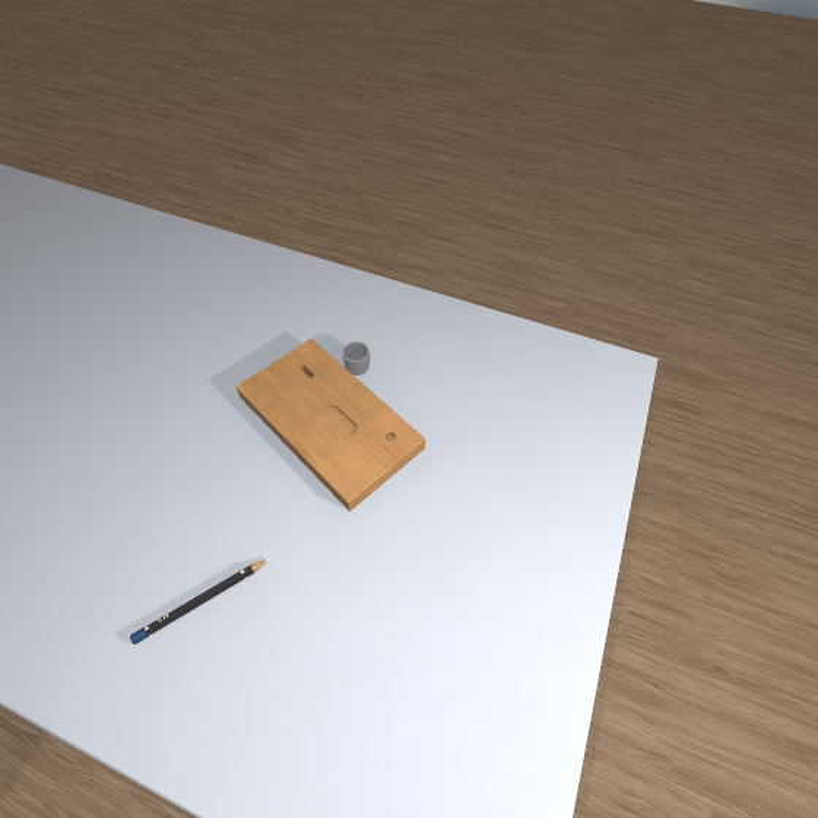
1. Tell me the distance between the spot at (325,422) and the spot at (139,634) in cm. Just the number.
27
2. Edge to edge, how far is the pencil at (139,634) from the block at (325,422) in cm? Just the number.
9
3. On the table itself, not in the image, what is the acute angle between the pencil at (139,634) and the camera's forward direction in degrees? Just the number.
55
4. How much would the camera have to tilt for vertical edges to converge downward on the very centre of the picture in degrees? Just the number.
35
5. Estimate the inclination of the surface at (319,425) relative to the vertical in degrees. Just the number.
90
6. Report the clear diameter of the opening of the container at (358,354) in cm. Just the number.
3
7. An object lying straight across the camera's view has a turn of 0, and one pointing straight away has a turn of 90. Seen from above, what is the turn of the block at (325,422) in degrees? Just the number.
46
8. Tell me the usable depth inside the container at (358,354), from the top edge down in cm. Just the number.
2
